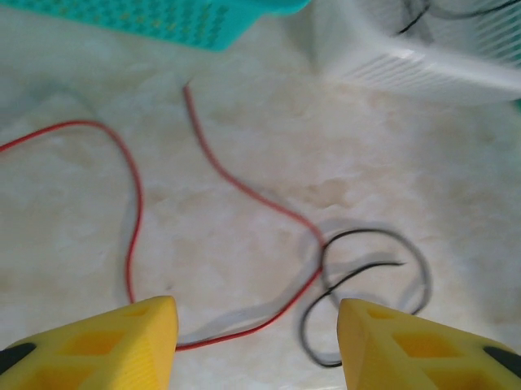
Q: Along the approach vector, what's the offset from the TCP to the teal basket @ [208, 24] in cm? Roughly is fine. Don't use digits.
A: Eighteen centimetres
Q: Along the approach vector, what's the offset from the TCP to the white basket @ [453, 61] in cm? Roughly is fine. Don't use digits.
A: Sixteen centimetres
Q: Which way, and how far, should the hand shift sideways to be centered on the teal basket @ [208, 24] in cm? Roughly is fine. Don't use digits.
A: Left three centimetres
